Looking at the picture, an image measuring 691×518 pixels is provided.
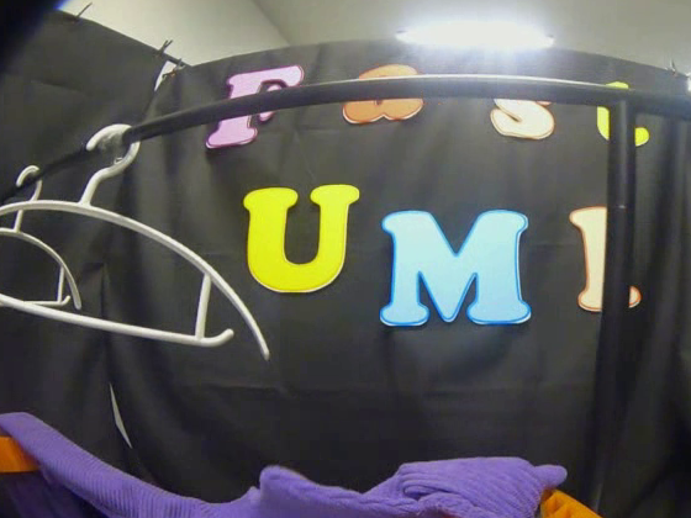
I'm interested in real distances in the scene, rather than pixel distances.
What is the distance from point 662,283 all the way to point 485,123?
27.91 inches

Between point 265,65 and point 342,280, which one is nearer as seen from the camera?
point 342,280

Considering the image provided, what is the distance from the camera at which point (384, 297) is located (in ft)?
3.216

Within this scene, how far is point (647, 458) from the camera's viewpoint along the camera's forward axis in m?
0.694

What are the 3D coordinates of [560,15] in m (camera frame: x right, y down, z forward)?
(1.278, -2.138, 2.125)

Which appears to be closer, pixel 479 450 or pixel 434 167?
pixel 479 450

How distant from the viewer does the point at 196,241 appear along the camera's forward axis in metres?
1.152

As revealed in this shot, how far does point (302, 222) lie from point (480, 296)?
527mm

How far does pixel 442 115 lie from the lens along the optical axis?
1.053 metres

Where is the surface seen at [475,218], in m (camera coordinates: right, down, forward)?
(0.325, -0.119, 0.959)

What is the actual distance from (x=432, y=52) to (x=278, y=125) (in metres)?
0.542

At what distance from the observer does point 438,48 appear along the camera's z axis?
1.121 m

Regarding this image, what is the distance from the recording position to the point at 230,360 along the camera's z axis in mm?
1034

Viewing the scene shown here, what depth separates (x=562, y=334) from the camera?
831 mm

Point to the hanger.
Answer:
[98, 280]

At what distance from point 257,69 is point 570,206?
118.2cm

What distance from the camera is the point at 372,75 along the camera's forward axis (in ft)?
3.775

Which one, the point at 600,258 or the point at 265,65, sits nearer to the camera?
the point at 600,258
